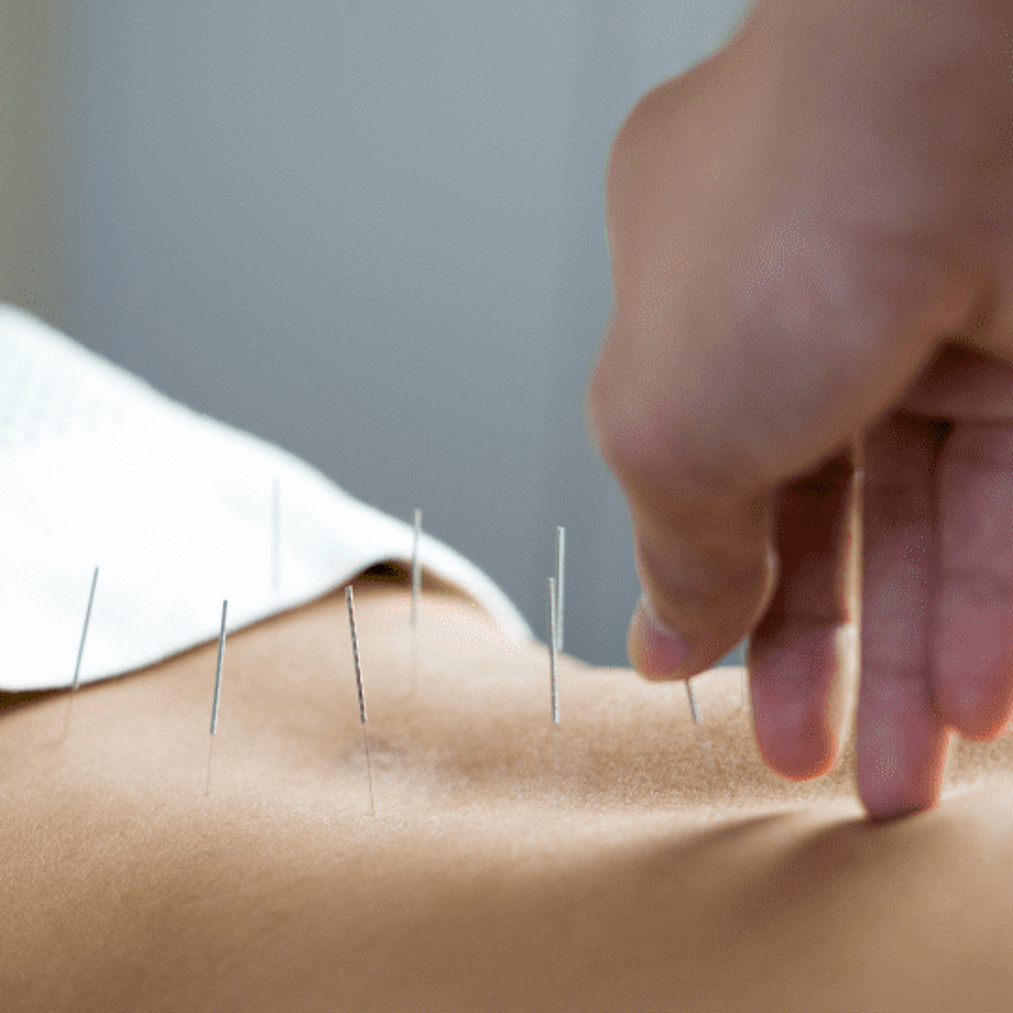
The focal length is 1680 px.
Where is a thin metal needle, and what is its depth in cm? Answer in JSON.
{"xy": [362, 700], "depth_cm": 30.8}
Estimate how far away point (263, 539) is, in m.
0.378
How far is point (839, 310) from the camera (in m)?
0.197
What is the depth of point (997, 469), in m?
0.226
